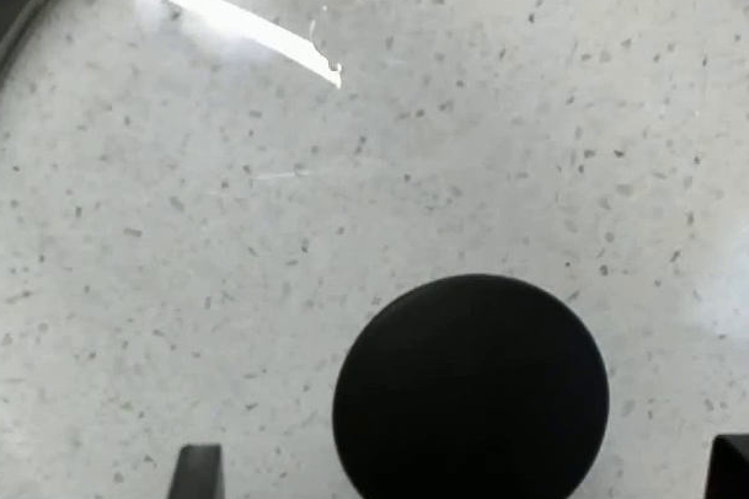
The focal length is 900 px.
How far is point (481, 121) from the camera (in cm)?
23.5
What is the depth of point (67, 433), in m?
0.252
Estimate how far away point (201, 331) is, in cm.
24.6
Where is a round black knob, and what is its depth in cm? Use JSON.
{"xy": [472, 407], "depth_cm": 18.5}
